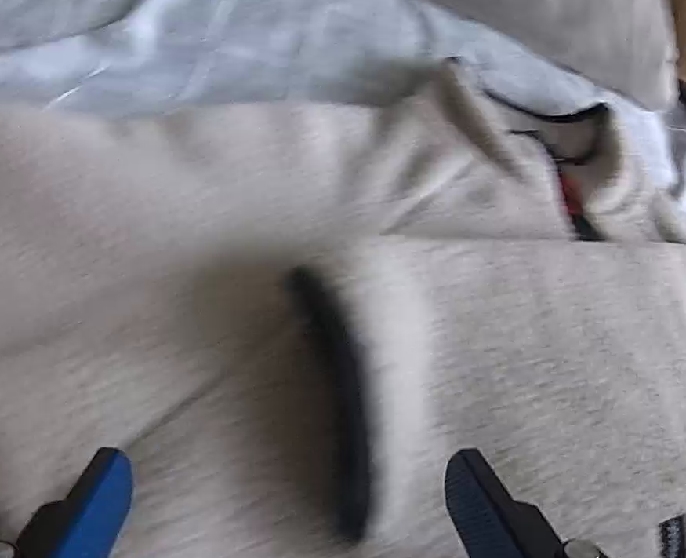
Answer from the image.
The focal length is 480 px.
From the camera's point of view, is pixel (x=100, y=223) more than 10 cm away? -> Yes
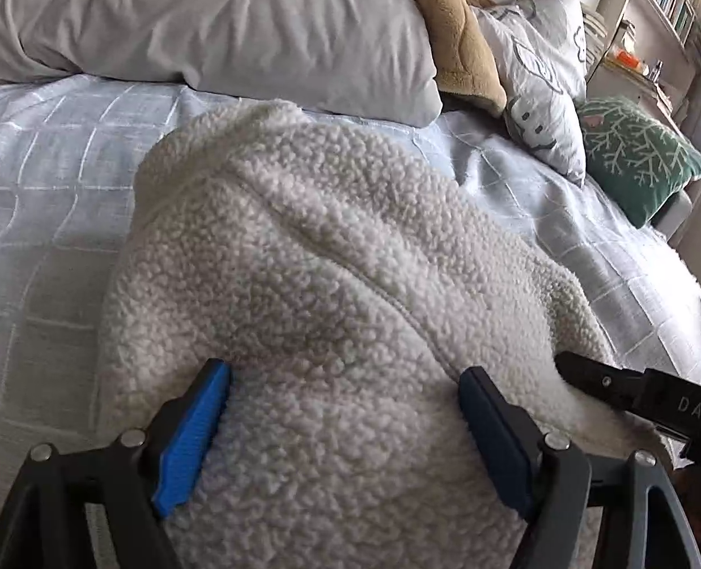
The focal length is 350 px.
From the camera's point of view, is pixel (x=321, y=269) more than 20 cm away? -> No
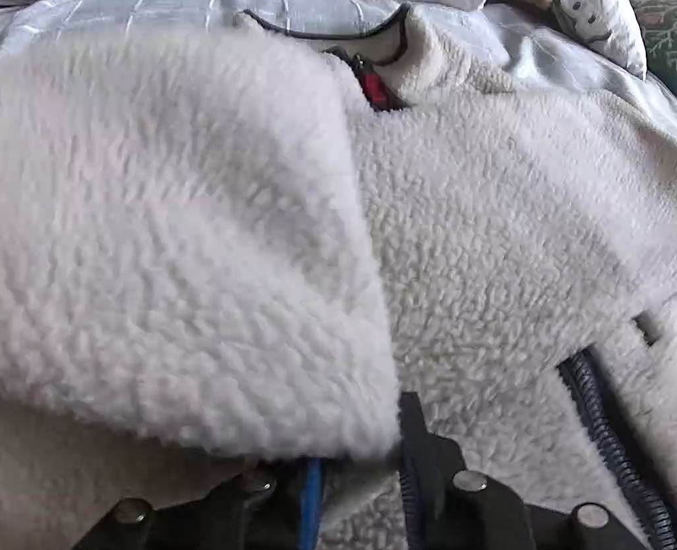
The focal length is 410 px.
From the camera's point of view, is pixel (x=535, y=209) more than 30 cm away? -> No
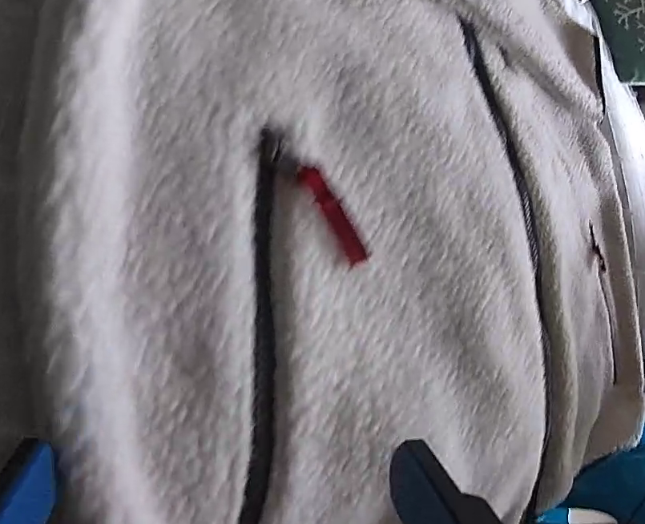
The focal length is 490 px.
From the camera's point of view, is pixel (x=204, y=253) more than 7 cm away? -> Yes
